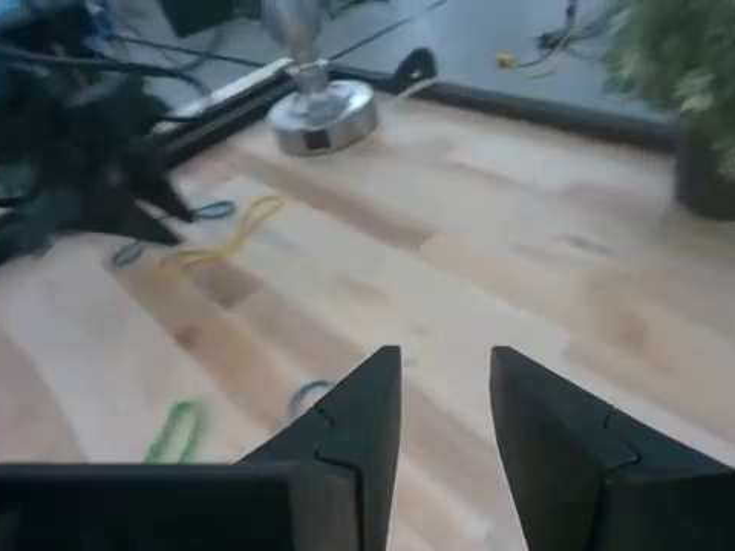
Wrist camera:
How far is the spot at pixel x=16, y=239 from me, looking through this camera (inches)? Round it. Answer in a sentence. In camera coordinates, the spot at pixel x=16, y=239 has a depth of 22 inches.
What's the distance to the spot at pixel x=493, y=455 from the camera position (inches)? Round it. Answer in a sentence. By my estimate, the spot at pixel x=493, y=455 is 11 inches from the camera.
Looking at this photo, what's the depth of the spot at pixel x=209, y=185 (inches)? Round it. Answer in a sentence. The estimated depth of the spot at pixel x=209, y=185 from the camera is 23 inches.
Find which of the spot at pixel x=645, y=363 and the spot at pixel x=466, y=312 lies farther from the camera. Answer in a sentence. Between the spot at pixel x=645, y=363 and the spot at pixel x=466, y=312, the one lying at greater depth is the spot at pixel x=466, y=312.
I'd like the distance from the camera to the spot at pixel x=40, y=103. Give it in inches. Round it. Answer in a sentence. The range from the camera to the spot at pixel x=40, y=103 is 14 inches.
